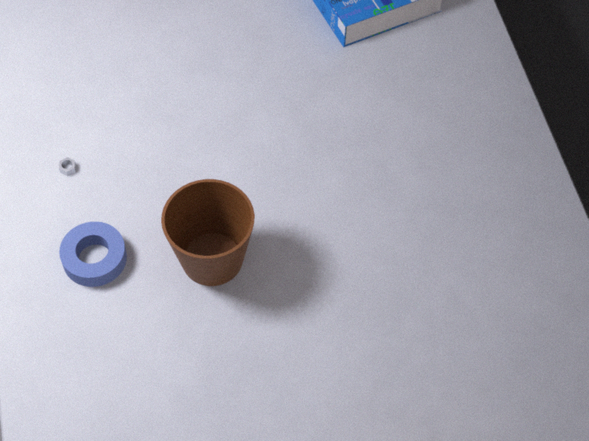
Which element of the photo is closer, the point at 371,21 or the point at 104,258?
the point at 104,258

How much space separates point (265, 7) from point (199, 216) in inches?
12.15

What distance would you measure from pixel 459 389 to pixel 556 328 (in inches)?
4.60

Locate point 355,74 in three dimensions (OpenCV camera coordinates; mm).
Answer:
(68, -161, 1170)

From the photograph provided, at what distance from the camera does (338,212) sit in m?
1.08

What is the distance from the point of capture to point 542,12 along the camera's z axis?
141.7 cm

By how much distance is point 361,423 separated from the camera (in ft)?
3.15

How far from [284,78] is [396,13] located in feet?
0.48

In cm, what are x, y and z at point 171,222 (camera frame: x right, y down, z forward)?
(-11.6, 0.2, 100.2)

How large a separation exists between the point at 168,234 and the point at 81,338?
13.1 cm

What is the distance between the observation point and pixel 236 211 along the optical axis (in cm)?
101.8

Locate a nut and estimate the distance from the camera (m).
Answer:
[65,163], 1.099 m

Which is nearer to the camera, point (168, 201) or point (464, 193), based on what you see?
point (168, 201)

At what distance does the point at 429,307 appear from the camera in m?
1.02

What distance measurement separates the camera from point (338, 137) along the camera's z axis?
1.13 m

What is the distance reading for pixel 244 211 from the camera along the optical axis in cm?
100.3

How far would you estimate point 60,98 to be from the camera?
1.15 metres
